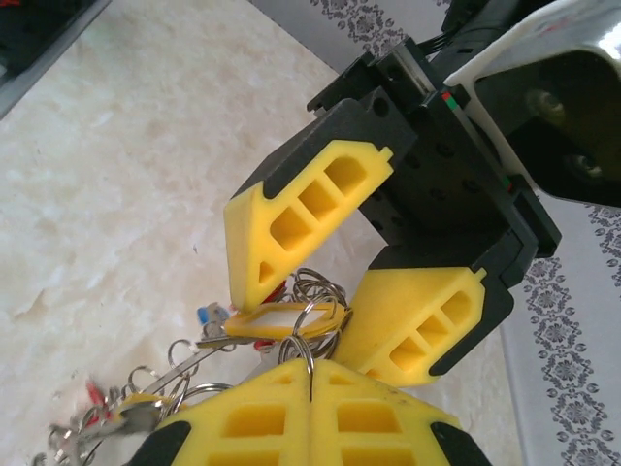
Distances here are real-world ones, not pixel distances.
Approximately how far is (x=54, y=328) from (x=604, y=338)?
0.68 m

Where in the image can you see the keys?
[127, 413]

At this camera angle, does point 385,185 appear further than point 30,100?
No

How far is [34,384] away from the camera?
0.24 m

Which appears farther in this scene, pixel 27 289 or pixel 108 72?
pixel 108 72

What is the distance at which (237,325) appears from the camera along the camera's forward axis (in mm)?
132

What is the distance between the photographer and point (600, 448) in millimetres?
505

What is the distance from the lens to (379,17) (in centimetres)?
64.2

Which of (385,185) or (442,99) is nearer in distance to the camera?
(442,99)

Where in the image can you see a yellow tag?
(277, 321)

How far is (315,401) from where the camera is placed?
0.07m

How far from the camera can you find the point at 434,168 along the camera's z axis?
0.13 m

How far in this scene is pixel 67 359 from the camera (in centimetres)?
25.7

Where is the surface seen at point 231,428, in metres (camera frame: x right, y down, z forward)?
(-0.014, 0.034, 0.067)

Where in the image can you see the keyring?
(309,350)

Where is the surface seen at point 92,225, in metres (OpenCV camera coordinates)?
(-0.175, -0.009, 0.304)

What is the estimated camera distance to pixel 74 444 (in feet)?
0.79

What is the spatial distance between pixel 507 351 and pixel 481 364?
0.367ft

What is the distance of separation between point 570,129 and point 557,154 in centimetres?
1.1

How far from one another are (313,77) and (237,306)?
1.851 feet
